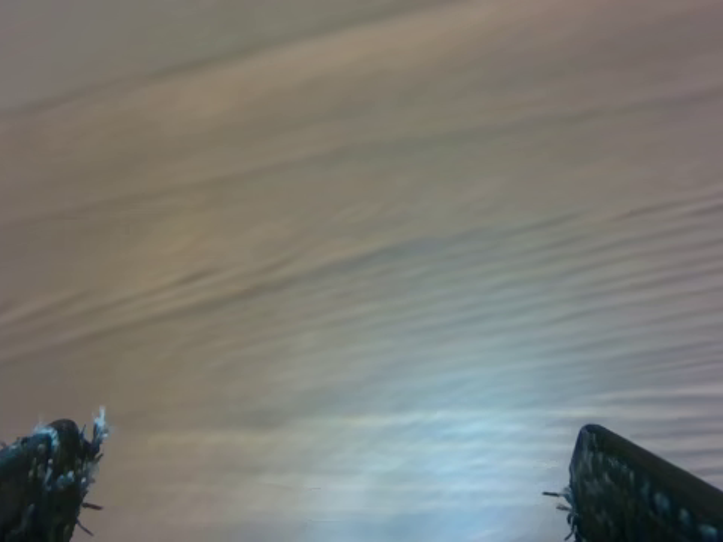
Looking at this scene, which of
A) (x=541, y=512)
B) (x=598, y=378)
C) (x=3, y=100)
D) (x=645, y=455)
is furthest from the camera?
(x=3, y=100)

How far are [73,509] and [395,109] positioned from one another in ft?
1.24

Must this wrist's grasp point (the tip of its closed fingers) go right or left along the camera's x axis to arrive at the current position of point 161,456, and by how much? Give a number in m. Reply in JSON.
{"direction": "left", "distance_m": 0.126}

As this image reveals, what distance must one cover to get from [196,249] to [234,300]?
0.06 m

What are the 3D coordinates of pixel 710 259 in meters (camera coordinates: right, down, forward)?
(0.206, -0.007, 0.299)

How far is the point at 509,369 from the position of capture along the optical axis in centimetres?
29.3

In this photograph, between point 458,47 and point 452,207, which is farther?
point 458,47

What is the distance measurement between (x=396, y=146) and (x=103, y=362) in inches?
11.01

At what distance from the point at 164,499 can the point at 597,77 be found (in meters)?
0.43

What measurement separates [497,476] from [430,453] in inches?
1.48

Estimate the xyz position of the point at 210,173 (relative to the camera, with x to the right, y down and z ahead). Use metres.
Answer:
(-0.133, -0.085, 0.422)

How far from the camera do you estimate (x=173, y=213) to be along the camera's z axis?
409mm

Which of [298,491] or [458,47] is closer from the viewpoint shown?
[298,491]

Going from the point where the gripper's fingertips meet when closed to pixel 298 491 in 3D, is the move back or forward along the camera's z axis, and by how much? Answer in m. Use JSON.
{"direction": "forward", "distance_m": 0.191}

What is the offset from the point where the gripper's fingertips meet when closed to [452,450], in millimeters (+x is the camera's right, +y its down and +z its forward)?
(56, 68, 185)

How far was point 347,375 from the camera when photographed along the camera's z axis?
31.2cm

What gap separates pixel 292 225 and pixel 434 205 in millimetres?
108

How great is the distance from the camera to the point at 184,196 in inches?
16.37

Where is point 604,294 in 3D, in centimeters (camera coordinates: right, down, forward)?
(14.6, 1.4, 30.2)

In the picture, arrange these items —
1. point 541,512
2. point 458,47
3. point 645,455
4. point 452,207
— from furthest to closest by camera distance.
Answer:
point 458,47 > point 452,207 > point 541,512 > point 645,455

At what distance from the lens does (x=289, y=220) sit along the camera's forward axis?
37.9cm

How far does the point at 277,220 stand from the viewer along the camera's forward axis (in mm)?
382

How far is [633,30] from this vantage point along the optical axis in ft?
1.29

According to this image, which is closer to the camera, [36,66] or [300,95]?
[300,95]

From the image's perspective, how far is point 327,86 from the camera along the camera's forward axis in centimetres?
44.0

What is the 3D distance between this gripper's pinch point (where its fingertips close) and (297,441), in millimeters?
219

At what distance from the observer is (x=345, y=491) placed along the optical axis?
0.28 metres
